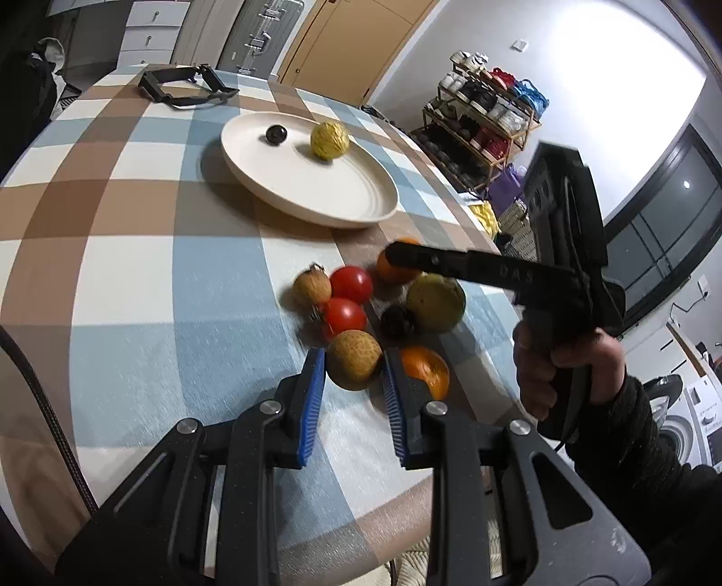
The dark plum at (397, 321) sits 19.0 centimeters from the camera.
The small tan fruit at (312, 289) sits 16.5 centimeters from the camera.
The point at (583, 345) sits 12.2 centimeters from the camera.
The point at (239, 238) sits 18.6 centimeters from the camera.
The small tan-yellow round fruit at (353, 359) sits 11.3 centimeters from the camera.
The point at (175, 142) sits 20.9 centimeters from the camera.
